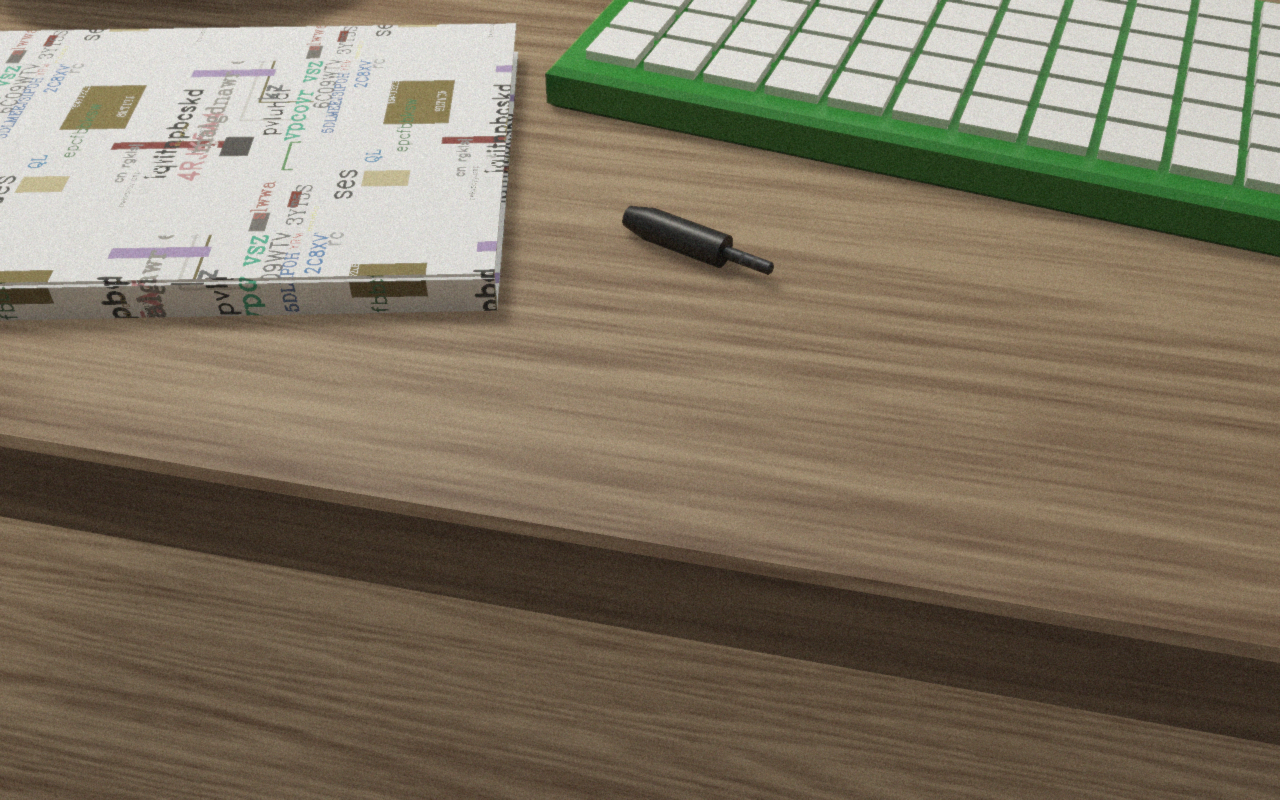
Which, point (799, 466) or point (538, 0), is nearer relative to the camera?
point (799, 466)

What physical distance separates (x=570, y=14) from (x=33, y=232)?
0.20 meters

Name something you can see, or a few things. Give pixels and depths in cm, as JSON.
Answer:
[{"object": "plug", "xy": [689, 238], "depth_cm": 33.4}]

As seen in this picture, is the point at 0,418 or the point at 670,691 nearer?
the point at 0,418

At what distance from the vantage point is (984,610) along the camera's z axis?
25.6cm

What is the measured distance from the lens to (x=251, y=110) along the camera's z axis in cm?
37.5

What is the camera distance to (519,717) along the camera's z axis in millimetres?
1121

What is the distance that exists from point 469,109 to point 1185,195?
7.86 inches

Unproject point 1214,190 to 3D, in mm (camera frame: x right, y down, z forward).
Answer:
(152, -55, 338)

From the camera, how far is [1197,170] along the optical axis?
0.34 metres

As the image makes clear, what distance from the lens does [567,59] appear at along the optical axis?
0.39m

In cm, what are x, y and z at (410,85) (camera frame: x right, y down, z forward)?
(-6.9, -9.5, 38.5)

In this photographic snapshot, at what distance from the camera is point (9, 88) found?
0.38 metres

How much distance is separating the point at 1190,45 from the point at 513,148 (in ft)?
0.70

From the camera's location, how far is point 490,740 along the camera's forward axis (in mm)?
1104

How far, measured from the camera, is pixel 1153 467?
0.28 meters

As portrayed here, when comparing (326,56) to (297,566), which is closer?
(297,566)

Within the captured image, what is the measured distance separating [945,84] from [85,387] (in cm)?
24.8
